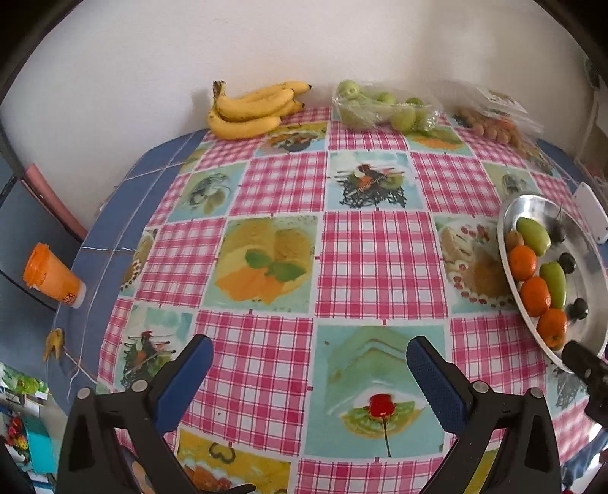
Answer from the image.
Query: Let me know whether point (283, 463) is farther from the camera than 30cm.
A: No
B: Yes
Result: A
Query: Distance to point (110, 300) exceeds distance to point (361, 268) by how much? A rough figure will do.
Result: 4cm
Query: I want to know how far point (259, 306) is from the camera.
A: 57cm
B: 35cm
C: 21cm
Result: C
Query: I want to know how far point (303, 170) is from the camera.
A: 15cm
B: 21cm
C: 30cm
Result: C
